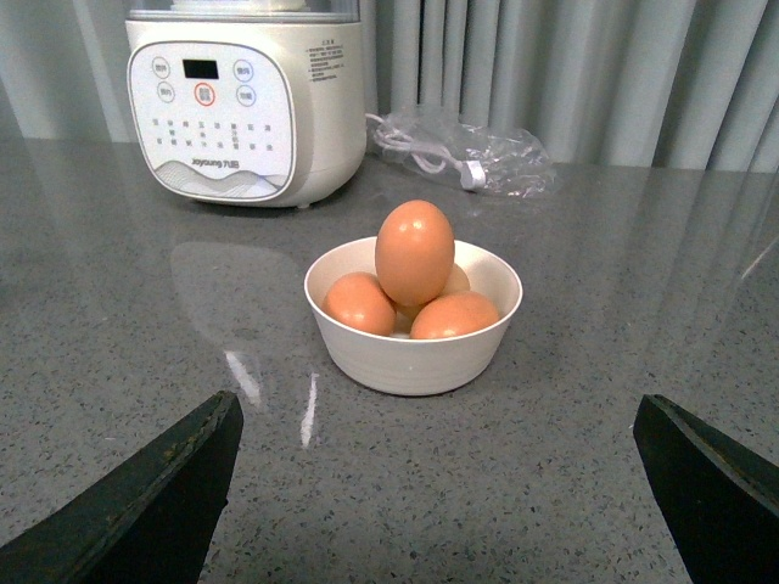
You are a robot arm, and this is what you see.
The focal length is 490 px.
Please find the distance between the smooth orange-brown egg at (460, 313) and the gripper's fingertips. 150 millimetres.
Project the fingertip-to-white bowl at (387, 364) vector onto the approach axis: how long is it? 110 millimetres.
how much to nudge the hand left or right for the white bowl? Left: 10 millimetres.
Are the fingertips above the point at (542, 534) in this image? Yes.
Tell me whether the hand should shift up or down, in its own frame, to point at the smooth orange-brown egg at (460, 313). Down.
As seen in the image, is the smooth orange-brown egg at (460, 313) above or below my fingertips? Above.
